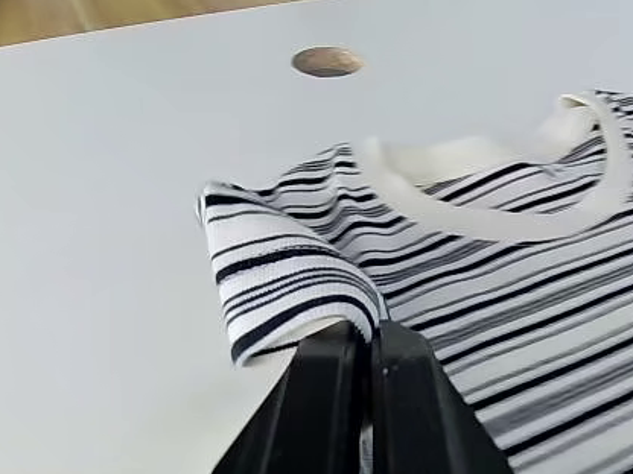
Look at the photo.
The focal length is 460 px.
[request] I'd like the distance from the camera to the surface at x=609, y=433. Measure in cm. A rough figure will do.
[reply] approximately 12 centimeters
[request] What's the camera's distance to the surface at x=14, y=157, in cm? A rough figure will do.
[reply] approximately 26 centimeters
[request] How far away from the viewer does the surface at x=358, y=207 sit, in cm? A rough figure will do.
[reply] approximately 20 centimeters
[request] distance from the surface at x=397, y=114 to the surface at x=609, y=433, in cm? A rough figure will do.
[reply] approximately 21 centimeters
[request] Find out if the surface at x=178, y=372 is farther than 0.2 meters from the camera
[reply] no
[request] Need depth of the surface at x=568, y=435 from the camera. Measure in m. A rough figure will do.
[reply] approximately 0.12 meters
